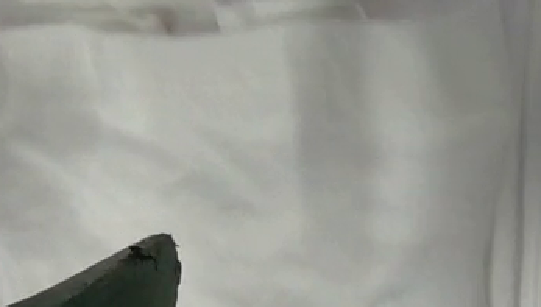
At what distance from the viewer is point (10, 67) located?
30.4 centimetres

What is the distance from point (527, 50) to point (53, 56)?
0.19 m

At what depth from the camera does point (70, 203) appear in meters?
0.30

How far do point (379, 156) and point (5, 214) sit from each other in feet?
0.64

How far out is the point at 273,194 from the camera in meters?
0.24

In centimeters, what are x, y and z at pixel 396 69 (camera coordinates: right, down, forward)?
(3.9, -2.6, 20.3)

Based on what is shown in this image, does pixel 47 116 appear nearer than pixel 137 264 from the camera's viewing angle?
No

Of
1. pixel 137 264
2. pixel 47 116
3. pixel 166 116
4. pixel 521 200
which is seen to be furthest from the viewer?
pixel 47 116

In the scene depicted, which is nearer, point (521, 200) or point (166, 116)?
point (521, 200)

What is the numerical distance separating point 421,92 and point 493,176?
0.03 metres

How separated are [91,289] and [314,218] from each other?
0.421 feet

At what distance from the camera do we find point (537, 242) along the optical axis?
18.9cm

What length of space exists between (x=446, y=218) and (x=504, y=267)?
0.075ft

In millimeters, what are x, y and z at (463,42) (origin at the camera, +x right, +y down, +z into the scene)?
(56, -32, 189)

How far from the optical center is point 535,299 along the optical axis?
193 mm

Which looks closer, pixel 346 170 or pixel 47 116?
pixel 346 170

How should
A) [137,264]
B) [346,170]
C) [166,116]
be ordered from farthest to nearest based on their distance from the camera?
1. [166,116]
2. [346,170]
3. [137,264]

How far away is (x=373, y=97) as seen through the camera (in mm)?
210

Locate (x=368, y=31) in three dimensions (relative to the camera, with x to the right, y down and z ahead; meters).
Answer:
(0.030, -0.037, 0.206)

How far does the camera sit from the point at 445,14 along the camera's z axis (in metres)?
0.19

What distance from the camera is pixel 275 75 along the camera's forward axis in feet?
0.75

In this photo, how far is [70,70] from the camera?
0.933ft

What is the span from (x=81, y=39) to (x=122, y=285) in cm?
17.5
